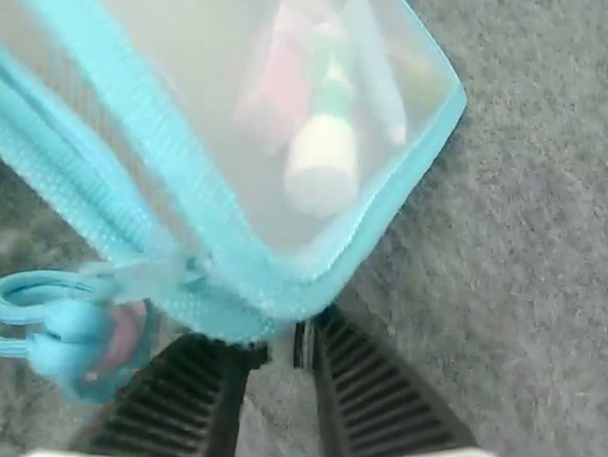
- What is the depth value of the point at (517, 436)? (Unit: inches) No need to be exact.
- About 9 in from the camera.
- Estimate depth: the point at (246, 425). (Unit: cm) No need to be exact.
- 19 cm from the camera.
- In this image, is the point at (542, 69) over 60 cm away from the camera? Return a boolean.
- false
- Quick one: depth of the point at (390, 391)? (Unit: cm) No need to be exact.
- I'd estimate 10 cm.
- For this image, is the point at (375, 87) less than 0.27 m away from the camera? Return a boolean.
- true
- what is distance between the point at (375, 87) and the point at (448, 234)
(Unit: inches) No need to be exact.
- I get 3 in.
